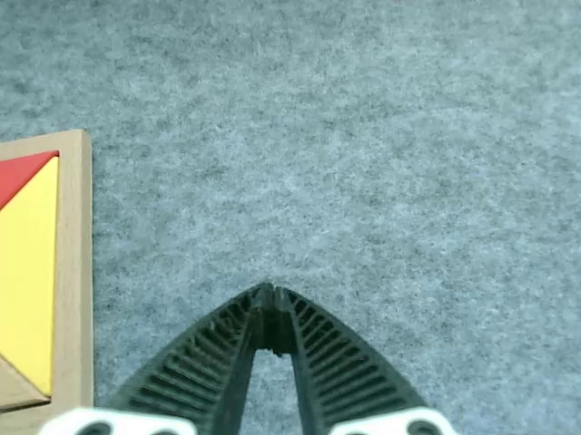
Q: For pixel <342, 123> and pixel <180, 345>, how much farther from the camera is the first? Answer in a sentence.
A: Pixel <342, 123> is farther by 85 mm.
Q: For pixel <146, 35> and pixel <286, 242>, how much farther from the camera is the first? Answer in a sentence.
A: Pixel <146, 35> is farther by 44 mm.
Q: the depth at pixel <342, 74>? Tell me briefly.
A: Maybe 191 mm.
